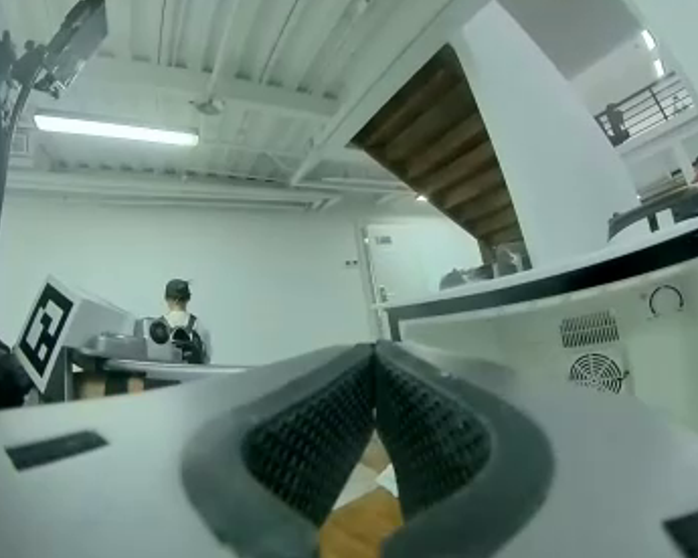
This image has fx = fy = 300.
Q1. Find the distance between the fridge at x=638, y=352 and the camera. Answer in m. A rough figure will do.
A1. About 0.33 meters

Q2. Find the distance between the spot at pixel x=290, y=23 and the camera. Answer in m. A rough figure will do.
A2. About 1.49 meters

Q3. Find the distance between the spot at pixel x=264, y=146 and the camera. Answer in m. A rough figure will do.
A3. About 2.89 meters

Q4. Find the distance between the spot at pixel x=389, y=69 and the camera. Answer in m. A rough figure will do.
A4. About 1.72 meters

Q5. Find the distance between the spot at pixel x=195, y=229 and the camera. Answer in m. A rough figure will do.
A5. About 3.36 meters

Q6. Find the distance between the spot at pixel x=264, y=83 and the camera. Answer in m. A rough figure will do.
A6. About 2.02 meters

